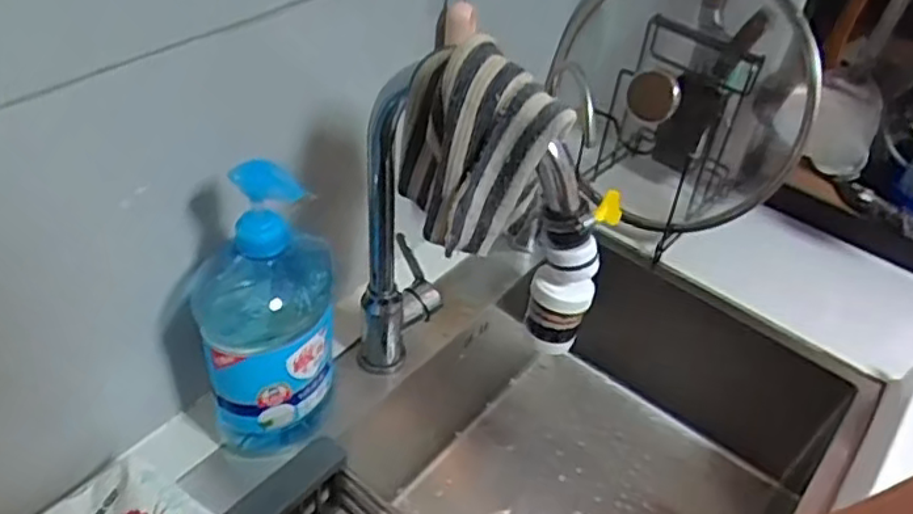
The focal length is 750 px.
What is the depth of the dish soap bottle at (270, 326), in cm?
61.3
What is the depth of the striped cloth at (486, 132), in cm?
51.1
